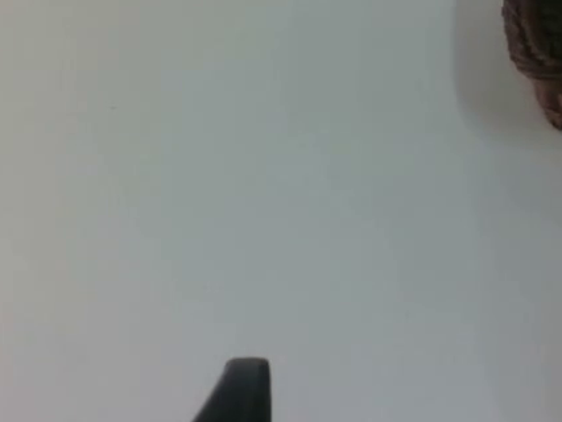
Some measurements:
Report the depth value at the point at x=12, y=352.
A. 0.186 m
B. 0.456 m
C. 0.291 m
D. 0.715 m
B. 0.456 m
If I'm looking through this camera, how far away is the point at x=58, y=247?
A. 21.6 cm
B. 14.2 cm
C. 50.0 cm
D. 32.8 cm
C. 50.0 cm
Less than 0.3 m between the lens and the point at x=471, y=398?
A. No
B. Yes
A. No
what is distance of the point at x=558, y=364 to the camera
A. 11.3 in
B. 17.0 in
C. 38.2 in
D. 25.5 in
B. 17.0 in
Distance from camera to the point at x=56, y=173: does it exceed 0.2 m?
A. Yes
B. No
A. Yes
